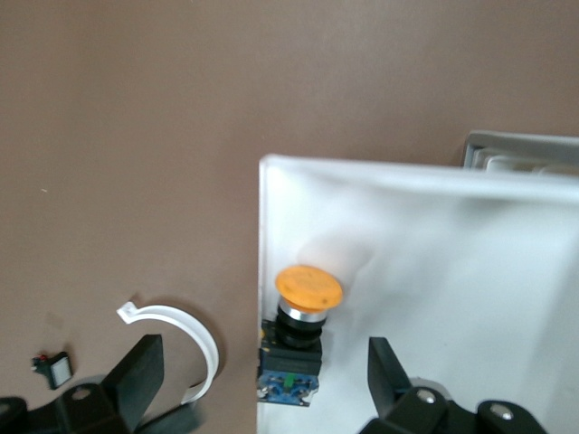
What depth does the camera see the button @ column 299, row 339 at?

Estimated at 20.7 cm.

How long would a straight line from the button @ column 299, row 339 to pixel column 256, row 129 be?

Close to 27.4 cm.

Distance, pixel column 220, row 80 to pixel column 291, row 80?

Roughly 8.4 cm.

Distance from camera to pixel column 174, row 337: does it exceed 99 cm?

no

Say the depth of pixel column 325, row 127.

That's 39.7 cm.

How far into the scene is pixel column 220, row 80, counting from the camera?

The camera is 40.2 cm from pixel column 220, row 80.

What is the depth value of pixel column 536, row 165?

About 25.9 cm.

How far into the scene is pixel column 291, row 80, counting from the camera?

Pixel column 291, row 80 sits about 38.8 cm away.

